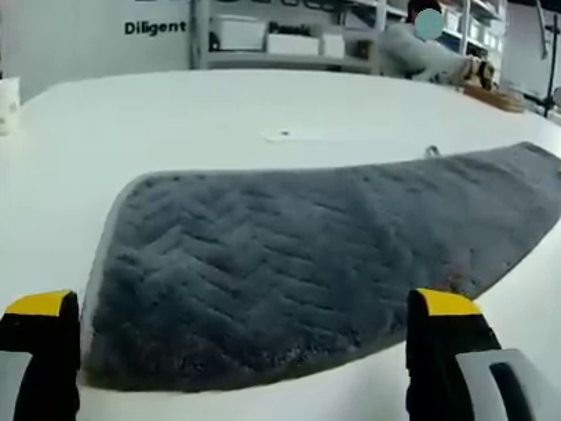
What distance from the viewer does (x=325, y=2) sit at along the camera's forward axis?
2.33 m

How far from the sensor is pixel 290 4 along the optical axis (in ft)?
7.32

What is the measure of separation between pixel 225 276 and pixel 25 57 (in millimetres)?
2646

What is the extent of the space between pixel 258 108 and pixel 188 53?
7.026ft

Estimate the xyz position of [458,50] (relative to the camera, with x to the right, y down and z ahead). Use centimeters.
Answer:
(237.3, -188.9, 283.0)

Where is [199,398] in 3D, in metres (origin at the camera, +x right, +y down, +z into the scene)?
(-0.030, 0.081, 0.102)

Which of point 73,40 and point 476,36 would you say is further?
point 476,36

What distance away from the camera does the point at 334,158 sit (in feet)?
1.04

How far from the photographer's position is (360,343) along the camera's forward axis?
0.12 metres

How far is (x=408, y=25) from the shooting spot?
1.33m

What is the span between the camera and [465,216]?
0.22 meters

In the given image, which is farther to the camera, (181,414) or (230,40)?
(230,40)

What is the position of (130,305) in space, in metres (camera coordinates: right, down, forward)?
(-0.068, 0.047, 0.119)

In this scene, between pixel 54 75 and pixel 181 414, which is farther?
pixel 54 75

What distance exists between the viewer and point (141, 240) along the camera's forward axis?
157 mm

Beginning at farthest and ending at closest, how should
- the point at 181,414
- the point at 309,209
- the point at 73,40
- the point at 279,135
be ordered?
the point at 73,40
the point at 279,135
the point at 309,209
the point at 181,414

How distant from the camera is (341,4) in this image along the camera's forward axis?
94.23 inches

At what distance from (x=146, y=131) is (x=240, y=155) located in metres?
0.14

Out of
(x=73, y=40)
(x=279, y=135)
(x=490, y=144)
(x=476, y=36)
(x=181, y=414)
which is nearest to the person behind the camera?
(x=181, y=414)

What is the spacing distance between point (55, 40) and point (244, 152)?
2436 millimetres

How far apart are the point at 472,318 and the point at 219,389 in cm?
10.1

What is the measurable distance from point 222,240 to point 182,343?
72 millimetres

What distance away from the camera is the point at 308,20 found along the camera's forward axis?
7.828ft
